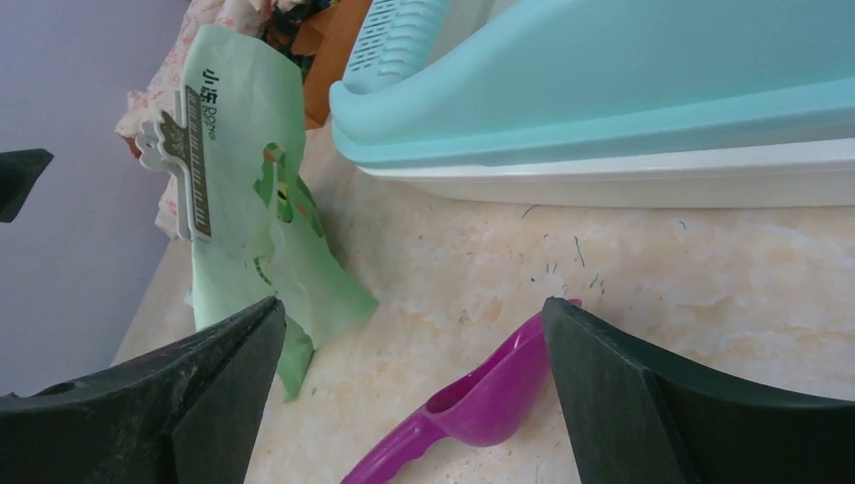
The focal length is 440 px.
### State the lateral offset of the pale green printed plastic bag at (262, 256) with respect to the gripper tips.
Left by 12.6 centimetres

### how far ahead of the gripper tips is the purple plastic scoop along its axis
About 0.7 centimetres

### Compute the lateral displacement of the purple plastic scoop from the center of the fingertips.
Right by 3.0 centimetres

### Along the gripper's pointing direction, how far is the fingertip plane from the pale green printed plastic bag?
About 13.5 centimetres

